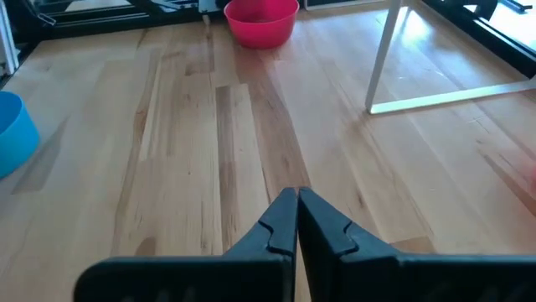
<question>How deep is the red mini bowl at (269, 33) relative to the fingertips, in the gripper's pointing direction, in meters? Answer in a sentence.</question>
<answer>Along the tool axis, the red mini bowl at (269, 33) sits beyond the tool tip by 0.353 meters.</answer>
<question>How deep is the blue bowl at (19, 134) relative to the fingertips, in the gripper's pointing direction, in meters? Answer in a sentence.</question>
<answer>Along the tool axis, the blue bowl at (19, 134) sits beyond the tool tip by 0.182 meters.</answer>
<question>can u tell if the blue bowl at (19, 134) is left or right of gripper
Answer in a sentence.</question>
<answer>To grasp the blue bowl at (19, 134), the jaws have to slide left.</answer>
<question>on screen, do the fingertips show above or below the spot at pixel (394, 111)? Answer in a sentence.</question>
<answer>The fingertips appear below the spot at pixel (394, 111) in the photo.</answer>
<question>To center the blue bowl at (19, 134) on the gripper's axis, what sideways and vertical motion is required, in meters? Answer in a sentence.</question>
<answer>Aligning the claw with the blue bowl at (19, 134) in the gripper's frame takes 0.278 meters to the left and 0.027 meters down.</answer>
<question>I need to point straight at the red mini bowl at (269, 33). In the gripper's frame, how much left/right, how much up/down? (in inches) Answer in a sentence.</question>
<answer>To center the red mini bowl at (269, 33) on the tool axis, the gripper moves 0.7 inches to the left and 3.1 inches up.</answer>
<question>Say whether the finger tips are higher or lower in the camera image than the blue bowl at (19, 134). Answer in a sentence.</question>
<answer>In the camera image, the finger tips appear lower than the blue bowl at (19, 134).</answer>
